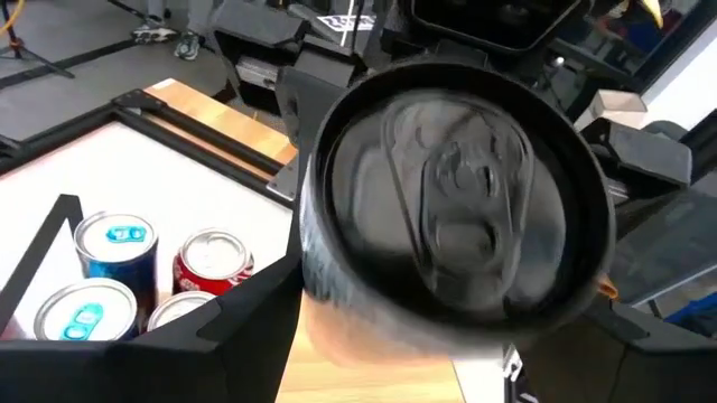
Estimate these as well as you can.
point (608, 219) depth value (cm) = 7.2
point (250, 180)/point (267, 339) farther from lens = point (250, 180)
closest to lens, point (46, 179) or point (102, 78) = point (46, 179)
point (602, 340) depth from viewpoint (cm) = 6.3
